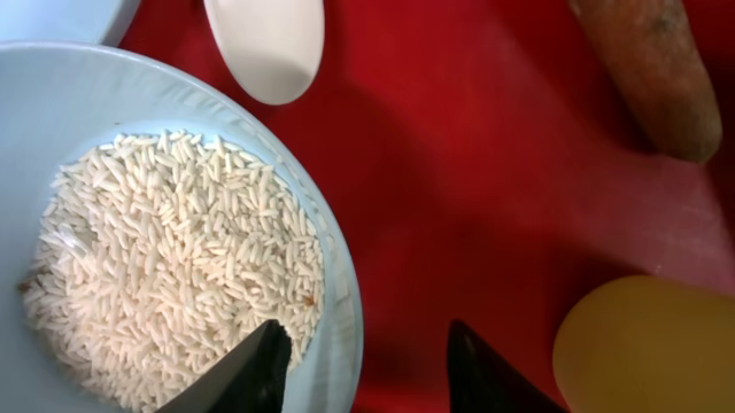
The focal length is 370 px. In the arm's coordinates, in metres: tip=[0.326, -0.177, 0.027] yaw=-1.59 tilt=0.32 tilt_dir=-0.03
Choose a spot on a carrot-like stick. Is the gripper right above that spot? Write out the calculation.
Carrot-like stick: at (648, 69)
Going straight down, the gripper lands at: (364, 293)
Offset right in the image ≈ 0.077 m
Offset up in the image ≈ 0.070 m
Image right, in the arm's axes = (cos(yaw), sin(yaw)) = (cos(-1.59), sin(-1.59)) = (-0.019, -1.000)
Image up, in the arm's axes = (-sin(yaw), cos(yaw)) = (1.000, -0.019)
Move = offset right · image right + offset up · image up = 0.077 · (-0.019, -1.000) + 0.070 · (1.000, -0.019) = (0.069, -0.078) m
New position = tip + move = (0.326, -0.177) + (0.069, -0.078) = (0.395, -0.255) m
Length of the move = √(0.069² + (-0.078)²) = 0.104 m
Lined up (within 0.02 m)? 0.104 ≥ 0.02, so no
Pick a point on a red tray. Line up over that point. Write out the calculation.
Red tray: at (461, 172)
Going straight down, the gripper lands at: (364, 293)
Offset right in the image ≈ 0.030 m
Offset up in the image ≈ 0.042 m
Image right, in the arm's axes = (cos(yaw), sin(yaw)) = (cos(-1.59), sin(-1.59)) = (-0.019, -1.000)
Image up, in the arm's axes = (-sin(yaw), cos(yaw)) = (1.000, -0.019)
Move = offset right · image right + offset up · image up = 0.030 · (-0.019, -1.000) + 0.042 · (1.000, -0.019) = (0.041, -0.031) m
New position = tip + move = (0.326, -0.177) + (0.041, -0.031) = (0.367, -0.208) m
Length of the move = √(0.041² + (-0.031)²) = 0.051 m
Lined up already (within 0.02 m)? 0.051 ≥ 0.02, so no
